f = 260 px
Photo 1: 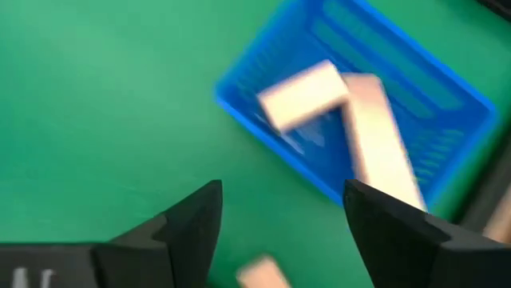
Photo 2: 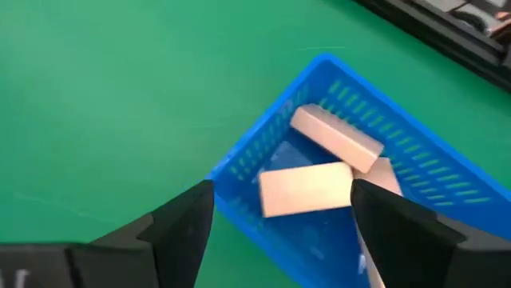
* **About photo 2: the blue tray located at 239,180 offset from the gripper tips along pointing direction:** 2 in.
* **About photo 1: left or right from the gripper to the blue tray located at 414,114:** Right.
